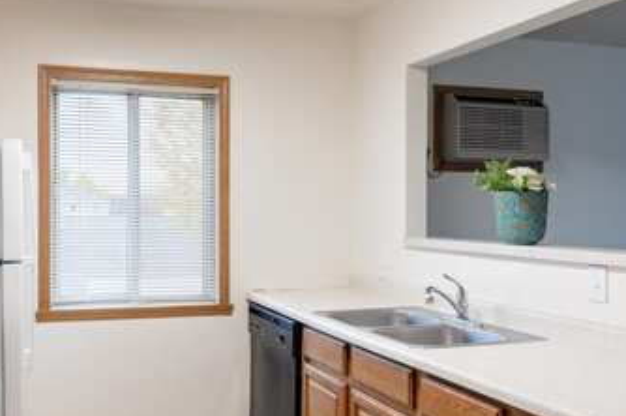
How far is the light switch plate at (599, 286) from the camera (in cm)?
227.7
